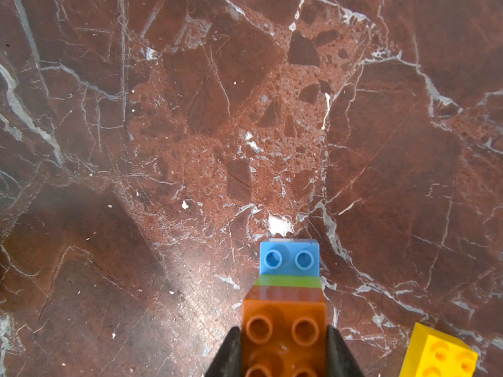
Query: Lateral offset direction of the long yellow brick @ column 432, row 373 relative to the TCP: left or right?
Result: Right
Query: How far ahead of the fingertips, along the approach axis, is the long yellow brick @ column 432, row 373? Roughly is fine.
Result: 3 cm
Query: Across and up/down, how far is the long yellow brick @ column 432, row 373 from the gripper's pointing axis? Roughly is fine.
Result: Right by 9 cm, down by 7 cm
